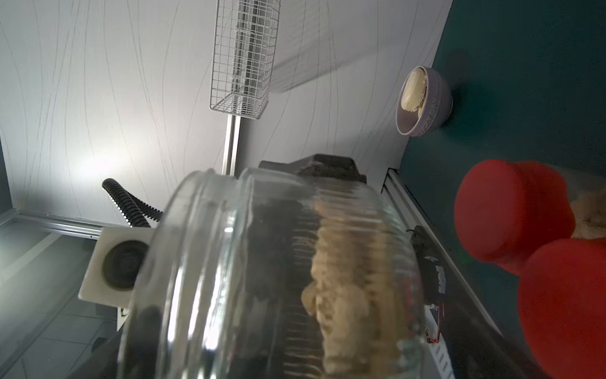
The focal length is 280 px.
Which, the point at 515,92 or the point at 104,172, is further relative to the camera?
the point at 104,172

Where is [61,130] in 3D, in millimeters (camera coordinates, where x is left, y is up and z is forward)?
(605, 140, 697)

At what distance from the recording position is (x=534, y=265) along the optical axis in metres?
0.153

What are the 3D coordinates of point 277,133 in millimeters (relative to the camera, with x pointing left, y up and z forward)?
(62, 130, 687)

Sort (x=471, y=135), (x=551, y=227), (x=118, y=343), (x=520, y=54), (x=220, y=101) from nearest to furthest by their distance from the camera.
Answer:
(x=118, y=343) < (x=551, y=227) < (x=520, y=54) < (x=471, y=135) < (x=220, y=101)

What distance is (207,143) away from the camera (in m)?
0.701

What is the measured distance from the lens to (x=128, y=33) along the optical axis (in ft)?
1.940

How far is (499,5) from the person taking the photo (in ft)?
1.265

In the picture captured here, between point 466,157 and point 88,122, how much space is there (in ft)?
2.710

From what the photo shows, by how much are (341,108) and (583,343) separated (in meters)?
0.581

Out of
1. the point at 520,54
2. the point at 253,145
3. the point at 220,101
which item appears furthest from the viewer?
the point at 253,145

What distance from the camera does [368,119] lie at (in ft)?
2.175

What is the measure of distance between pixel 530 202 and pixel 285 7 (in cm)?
56.6

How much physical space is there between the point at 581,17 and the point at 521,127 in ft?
0.368

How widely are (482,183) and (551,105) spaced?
183 mm

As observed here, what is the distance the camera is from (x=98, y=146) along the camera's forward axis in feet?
2.340

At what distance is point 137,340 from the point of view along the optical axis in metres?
0.065

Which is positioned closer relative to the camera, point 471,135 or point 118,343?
point 118,343

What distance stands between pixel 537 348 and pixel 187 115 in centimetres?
69.8

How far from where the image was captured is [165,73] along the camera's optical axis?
62.7cm

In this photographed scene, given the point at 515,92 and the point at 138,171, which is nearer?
the point at 515,92

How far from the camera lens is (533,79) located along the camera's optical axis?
1.036 feet

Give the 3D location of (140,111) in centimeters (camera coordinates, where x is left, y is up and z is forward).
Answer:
(39.3, 17.9, 66.9)
